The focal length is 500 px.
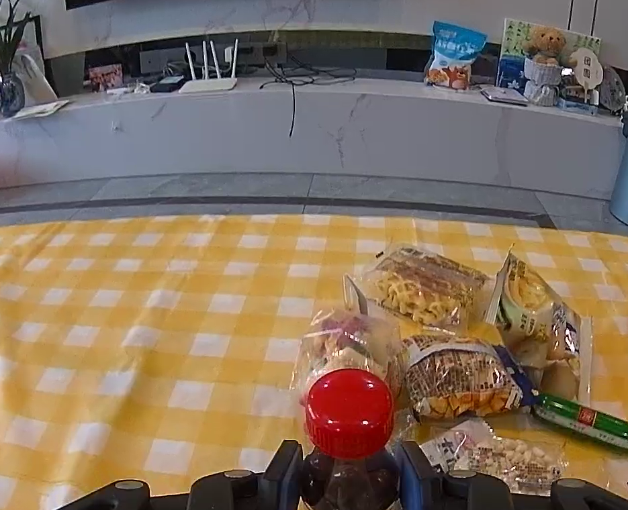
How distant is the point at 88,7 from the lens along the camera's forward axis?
67.70 inches

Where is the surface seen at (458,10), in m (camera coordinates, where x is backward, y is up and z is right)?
(-1.624, 0.913, 0.497)

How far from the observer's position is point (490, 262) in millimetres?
502

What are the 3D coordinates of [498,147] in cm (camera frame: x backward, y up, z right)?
(-161.7, 38.6, 61.9)

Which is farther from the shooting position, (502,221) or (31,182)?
(31,182)

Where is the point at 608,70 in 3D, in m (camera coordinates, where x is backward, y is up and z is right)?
(-1.604, 0.761, 1.098)

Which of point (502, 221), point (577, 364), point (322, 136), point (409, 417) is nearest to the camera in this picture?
point (409, 417)

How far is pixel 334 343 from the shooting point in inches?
11.91

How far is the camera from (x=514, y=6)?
62.26 inches

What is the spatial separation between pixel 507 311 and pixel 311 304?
0.178 metres

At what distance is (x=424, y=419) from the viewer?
0.304 meters

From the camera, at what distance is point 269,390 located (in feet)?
1.161

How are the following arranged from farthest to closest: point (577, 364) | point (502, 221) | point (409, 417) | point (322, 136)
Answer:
point (322, 136)
point (502, 221)
point (577, 364)
point (409, 417)

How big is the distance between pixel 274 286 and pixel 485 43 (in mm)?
1564

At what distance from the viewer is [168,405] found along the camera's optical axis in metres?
0.342

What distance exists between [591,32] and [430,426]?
1.870m

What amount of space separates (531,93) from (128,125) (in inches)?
56.82

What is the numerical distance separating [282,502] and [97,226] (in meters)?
0.567

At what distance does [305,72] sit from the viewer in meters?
1.799

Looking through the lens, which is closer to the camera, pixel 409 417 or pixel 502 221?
pixel 409 417

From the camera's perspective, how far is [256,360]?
1.256ft

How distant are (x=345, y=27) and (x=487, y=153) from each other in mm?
689

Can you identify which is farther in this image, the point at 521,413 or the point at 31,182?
the point at 31,182
